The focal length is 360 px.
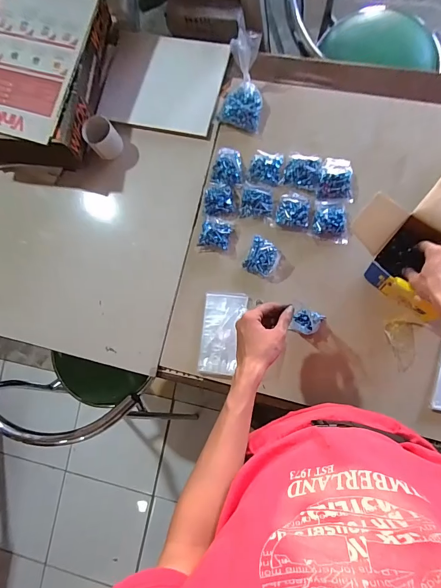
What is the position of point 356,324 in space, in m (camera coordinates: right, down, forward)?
(0.256, 0.061, 0.647)

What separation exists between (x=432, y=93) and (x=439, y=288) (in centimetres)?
44.0

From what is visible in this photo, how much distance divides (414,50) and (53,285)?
1.12m

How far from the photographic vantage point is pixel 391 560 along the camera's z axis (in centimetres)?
21.3

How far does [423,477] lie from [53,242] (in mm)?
791

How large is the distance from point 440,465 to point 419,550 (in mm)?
139

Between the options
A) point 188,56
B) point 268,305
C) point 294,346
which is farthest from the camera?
point 188,56

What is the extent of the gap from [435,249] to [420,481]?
347 millimetres

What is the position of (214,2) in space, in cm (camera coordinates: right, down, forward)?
(-0.6, -63.7, 91.6)

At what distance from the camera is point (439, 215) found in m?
0.55

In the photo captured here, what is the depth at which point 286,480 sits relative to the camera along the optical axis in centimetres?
32.9

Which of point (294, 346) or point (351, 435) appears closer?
point (351, 435)

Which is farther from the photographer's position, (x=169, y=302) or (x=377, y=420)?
(x=169, y=302)

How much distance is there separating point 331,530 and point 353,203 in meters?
0.57

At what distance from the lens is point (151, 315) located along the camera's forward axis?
73.4 centimetres

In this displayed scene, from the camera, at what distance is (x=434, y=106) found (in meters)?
0.68

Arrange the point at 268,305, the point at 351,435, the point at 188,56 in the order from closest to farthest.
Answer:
the point at 351,435 < the point at 268,305 < the point at 188,56

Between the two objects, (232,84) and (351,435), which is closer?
(351,435)

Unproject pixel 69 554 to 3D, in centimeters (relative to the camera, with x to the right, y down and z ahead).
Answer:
(-66.3, 115.4, 146.6)

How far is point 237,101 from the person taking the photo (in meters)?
0.75

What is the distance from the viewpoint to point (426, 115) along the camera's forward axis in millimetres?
682

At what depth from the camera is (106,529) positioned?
4.885ft

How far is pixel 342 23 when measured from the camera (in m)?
1.09
